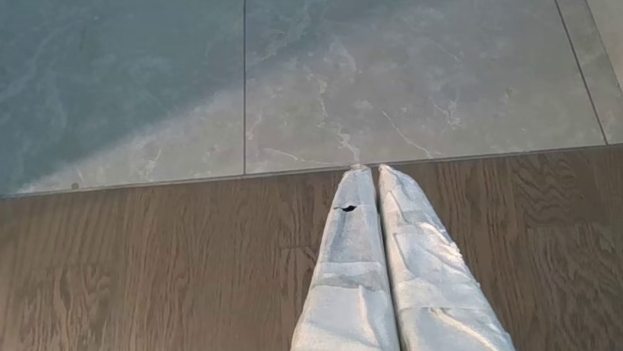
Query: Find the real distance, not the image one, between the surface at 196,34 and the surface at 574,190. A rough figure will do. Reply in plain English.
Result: In the real scene, the surface at 196,34 and the surface at 574,190 are separated by 75 centimetres, point to point.
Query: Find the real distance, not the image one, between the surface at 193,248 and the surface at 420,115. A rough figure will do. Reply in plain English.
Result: In the real scene, the surface at 193,248 and the surface at 420,115 are separated by 45 centimetres, point to point.
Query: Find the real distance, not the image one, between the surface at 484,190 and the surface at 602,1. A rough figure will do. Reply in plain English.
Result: In the real scene, the surface at 484,190 and the surface at 602,1 are separated by 45 centimetres, point to point.
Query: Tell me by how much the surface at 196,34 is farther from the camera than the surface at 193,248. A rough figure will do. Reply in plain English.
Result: Taking the surface at 193,248 as the reference, the surface at 196,34 is farther away by 22 centimetres.
